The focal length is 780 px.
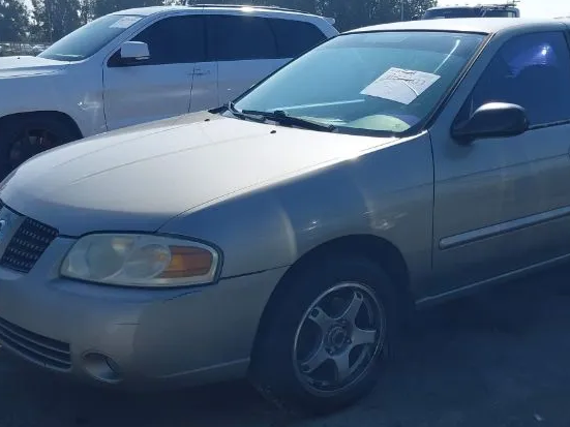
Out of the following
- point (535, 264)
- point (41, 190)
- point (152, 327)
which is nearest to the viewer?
point (152, 327)

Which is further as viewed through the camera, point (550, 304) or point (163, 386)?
point (550, 304)

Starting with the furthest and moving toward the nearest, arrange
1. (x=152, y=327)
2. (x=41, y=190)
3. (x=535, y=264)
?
1. (x=535, y=264)
2. (x=41, y=190)
3. (x=152, y=327)

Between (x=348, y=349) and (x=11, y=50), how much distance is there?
27155mm

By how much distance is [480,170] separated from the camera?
3796 millimetres

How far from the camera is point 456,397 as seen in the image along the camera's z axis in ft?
11.7

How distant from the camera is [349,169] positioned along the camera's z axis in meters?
3.35

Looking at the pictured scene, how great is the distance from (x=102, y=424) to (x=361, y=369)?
45.1 inches

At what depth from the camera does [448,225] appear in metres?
3.69

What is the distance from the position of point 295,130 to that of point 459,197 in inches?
34.5

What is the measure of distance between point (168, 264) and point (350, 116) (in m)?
1.43

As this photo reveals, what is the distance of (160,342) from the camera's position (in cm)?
292

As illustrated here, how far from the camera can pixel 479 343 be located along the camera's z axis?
4.18 meters

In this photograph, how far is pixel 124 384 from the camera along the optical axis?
3.00 m

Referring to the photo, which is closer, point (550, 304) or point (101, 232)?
point (101, 232)

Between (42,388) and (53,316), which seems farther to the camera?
(42,388)

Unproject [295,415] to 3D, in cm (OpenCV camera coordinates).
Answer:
(5, 88, 338)

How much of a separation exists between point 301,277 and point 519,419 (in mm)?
1165

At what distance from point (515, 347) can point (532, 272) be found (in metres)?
0.44

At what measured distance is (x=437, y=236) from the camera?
12.0 ft

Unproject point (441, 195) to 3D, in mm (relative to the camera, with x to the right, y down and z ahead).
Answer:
(736, -83, 3629)

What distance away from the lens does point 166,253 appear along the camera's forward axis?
2932mm

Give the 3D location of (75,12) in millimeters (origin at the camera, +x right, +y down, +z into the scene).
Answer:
(-13106, -12553, 49902)
